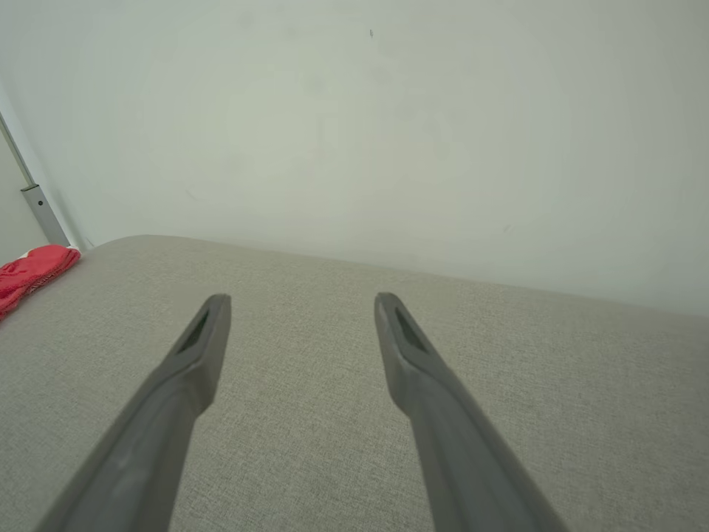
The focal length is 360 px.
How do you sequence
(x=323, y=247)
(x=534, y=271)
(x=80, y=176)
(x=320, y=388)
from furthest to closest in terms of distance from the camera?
(x=80, y=176) → (x=323, y=247) → (x=534, y=271) → (x=320, y=388)

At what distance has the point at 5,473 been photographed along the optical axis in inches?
8.05

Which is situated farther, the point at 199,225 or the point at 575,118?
the point at 199,225

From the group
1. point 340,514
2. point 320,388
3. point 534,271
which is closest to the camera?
point 340,514

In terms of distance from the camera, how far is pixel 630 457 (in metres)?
0.20

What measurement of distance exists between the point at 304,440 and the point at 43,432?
0.664 ft

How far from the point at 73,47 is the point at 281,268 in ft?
2.06

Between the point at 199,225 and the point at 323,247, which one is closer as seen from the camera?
the point at 323,247

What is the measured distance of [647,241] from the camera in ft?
1.44

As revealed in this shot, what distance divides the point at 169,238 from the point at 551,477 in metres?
0.58

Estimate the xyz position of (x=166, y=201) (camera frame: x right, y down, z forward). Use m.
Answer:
(-0.393, -0.138, 0.719)

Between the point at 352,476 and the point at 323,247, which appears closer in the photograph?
the point at 352,476

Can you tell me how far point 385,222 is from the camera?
554 mm

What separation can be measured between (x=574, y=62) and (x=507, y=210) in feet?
0.54

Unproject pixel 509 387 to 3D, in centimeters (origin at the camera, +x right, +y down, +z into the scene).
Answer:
(10.7, 8.4, 25.2)

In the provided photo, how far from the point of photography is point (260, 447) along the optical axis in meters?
0.21

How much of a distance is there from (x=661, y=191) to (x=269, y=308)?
43.7cm

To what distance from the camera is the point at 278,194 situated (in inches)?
23.83

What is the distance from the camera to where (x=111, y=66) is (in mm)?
610

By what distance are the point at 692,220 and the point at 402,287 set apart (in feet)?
1.08

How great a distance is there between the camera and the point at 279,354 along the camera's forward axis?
285mm

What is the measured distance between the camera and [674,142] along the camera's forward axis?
39.0cm

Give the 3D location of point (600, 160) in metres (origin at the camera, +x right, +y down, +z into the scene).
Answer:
(0.269, -0.115, 0.422)
